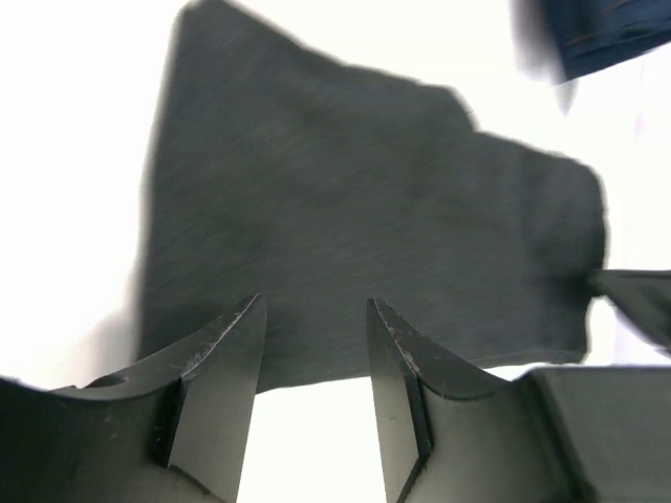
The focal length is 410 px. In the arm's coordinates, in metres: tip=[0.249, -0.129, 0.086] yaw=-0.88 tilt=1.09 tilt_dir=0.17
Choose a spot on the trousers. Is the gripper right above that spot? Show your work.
Trousers: pixel (367, 210)
Spot straight below the gripper: (233, 294)
Offset right in the image ≈ 0.089 m
Offset up in the image ≈ 0.047 m
Image right, in the arm's axes = (cos(yaw), sin(yaw)) = (cos(-0.88), sin(-0.88)) = (0.637, -0.771)
Image up, in the arm's axes = (-sin(yaw), cos(yaw)) = (0.771, 0.637)
Move = offset right × image right + offset up × image up = 0.089 × (0.637, -0.771) + 0.047 × (0.771, 0.637) = (0.093, -0.039) m
New position = tip + move = (0.249, -0.129) + (0.093, -0.039) = (0.342, -0.168) m
Distance to move = √(0.093² + (-0.039)²) = 0.101 m
Lined up (within 0.02 m)? 0.101 ≥ 0.02, so no
